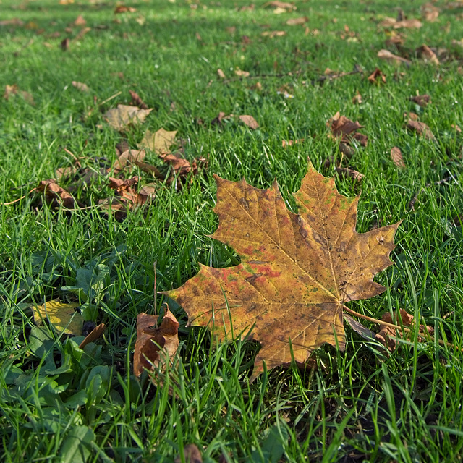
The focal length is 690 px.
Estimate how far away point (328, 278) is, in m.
0.518
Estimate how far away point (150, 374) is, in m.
0.485
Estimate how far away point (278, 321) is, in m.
0.498
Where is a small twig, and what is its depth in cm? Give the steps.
Position in the image: (427, 186)
Endpoints: (408, 203), (452, 175)
Apparent span = √((452 - 408)² + (203 - 175)²) = 52 px
Physical span ≈ 5.0 cm
Depth = focal length × physical span / apparent span = 690 × 5.0 / 52 = 66.3 cm
